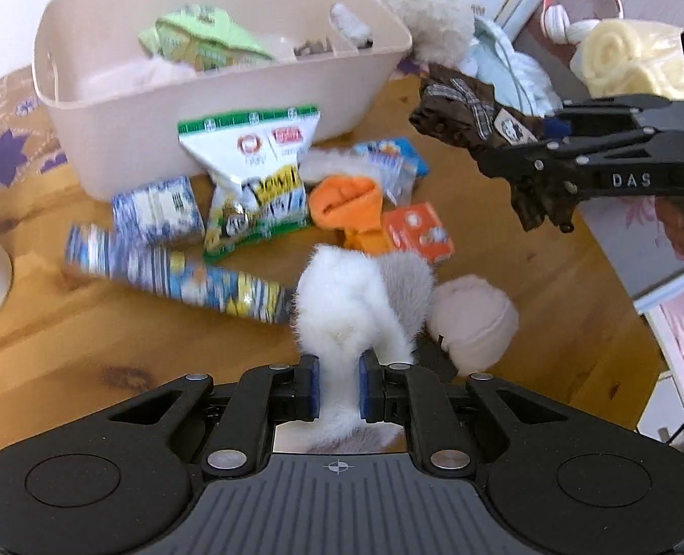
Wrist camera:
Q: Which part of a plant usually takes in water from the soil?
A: The roots.
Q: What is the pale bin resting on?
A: The wooden table.
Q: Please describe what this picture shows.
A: A black gripper is over a fluffy white and grey item on a wooden table, with snack packets, a patterned tube and a pale bin nearby, and another robot arm holding something dark brown.
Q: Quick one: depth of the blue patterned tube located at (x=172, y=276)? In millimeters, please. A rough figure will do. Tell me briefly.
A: Maybe 169 mm.
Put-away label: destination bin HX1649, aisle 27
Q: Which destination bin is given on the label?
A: The destination bin is HX1649.
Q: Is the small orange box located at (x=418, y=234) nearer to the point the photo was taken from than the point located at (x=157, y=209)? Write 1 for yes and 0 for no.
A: 0
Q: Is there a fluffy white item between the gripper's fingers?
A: Yes, there is.
